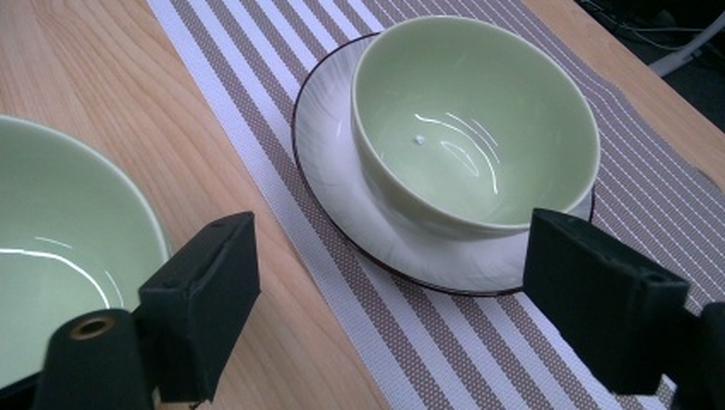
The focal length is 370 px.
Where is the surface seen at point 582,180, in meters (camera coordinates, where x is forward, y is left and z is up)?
(0.167, -0.100, 0.011)

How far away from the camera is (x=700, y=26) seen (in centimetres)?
150.7

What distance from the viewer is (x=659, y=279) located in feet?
0.209

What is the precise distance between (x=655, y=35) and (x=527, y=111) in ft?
6.238

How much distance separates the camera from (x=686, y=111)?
12.71 inches

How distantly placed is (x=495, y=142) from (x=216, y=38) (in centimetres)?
20.0

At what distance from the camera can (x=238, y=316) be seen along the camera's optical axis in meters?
0.081

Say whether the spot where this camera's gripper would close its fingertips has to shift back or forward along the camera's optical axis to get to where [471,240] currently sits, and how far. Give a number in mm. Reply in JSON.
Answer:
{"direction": "forward", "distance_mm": 59}

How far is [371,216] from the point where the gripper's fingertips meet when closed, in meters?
0.099

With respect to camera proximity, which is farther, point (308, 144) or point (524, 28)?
point (524, 28)

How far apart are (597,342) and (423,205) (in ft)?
0.266

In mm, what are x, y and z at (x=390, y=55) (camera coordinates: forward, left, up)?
(197, -15, 79)

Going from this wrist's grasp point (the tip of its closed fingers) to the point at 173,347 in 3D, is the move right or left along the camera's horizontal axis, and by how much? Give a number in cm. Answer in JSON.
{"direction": "left", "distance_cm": 4.1}

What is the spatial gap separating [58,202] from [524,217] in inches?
8.13

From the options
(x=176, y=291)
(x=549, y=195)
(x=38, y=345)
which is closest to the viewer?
(x=176, y=291)

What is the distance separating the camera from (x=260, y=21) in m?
0.271

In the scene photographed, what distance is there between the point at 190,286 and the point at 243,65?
0.221 meters

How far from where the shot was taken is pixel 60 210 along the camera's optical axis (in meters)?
0.140

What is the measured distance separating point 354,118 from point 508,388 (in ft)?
0.512

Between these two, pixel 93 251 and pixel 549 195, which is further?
pixel 549 195

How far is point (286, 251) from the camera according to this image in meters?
0.199

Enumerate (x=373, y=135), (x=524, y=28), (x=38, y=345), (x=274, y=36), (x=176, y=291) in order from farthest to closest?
(x=524, y=28) > (x=274, y=36) > (x=373, y=135) > (x=38, y=345) > (x=176, y=291)

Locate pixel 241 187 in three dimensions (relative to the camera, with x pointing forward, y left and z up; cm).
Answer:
(21.1, 6.8, 1.0)

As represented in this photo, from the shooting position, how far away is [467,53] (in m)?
0.212

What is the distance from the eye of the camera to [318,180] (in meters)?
0.200

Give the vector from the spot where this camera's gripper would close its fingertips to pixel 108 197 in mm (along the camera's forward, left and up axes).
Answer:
(12, 94, 9)

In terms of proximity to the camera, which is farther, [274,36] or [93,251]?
[274,36]
